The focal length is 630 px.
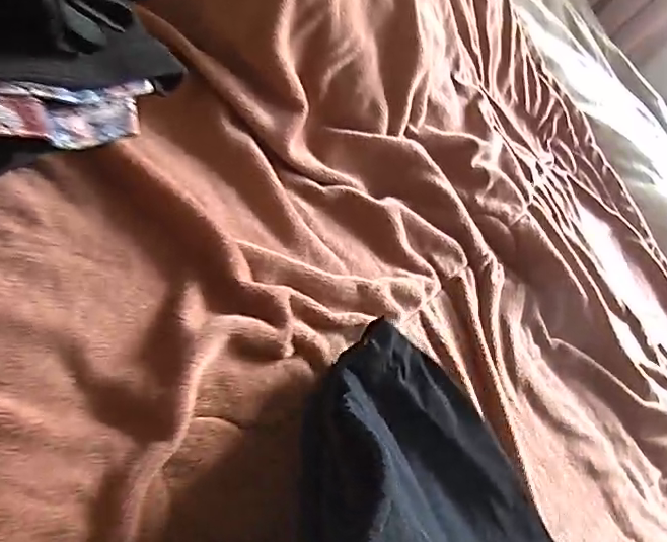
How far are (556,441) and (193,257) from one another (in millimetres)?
291

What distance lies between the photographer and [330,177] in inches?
15.20

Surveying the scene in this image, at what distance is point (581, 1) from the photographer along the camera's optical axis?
45.00 inches

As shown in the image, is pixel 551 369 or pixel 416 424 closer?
pixel 416 424

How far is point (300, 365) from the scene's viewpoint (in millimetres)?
284

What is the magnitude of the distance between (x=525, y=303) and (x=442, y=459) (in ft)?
0.924

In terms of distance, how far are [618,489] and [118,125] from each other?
0.440 m

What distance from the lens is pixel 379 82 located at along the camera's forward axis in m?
0.424

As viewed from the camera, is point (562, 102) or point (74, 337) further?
point (562, 102)

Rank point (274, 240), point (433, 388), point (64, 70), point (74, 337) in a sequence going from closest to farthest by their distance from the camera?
point (64, 70) < point (74, 337) < point (433, 388) < point (274, 240)

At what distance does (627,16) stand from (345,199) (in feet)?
3.978

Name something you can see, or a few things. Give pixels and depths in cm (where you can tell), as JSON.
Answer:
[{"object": "rumpled orange-brown fleece blanket", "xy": [14, 357], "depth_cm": 19.8}, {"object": "dark navy thin cloth pants", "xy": [421, 496]}]

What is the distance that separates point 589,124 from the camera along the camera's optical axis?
0.823 metres

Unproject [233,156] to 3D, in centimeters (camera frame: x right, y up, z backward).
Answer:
(-5.3, 6.4, -33.5)

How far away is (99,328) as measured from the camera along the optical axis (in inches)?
8.90

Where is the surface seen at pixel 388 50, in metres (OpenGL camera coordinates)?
(0.039, 0.161, -0.427)

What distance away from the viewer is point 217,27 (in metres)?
0.335

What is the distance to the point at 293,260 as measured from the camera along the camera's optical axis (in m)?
0.310
